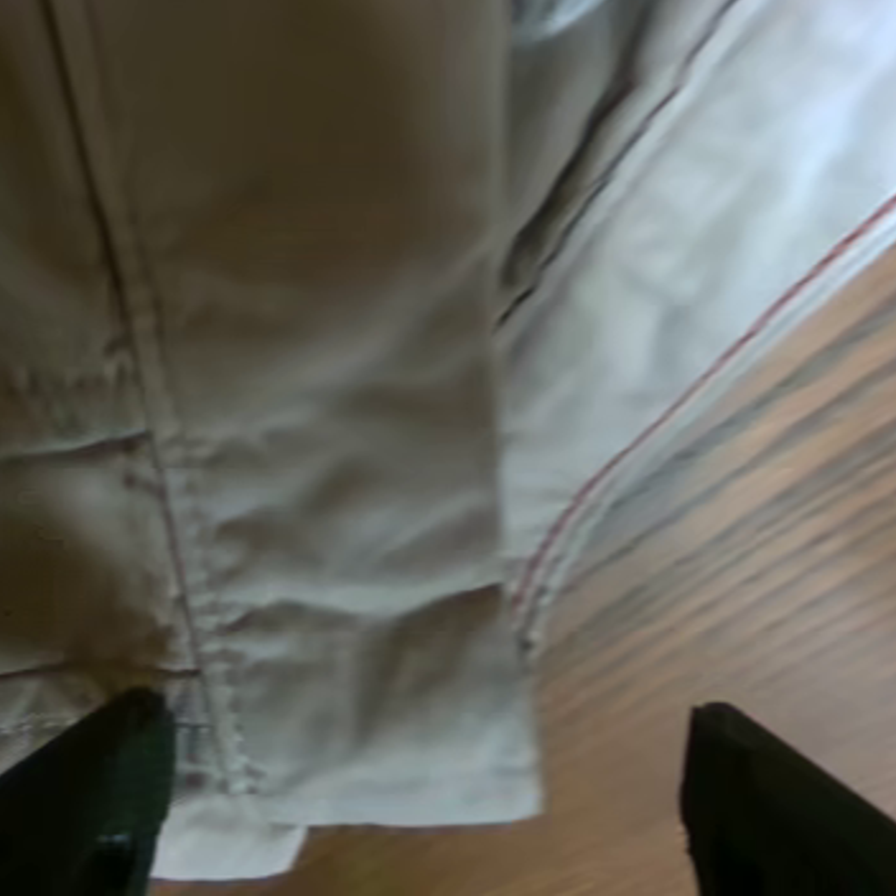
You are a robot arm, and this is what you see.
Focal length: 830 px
Using the gripper's own axes, the move from the fingertips to the beige cloth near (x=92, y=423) is 3 cm left, 4 cm up and 1 cm forward.
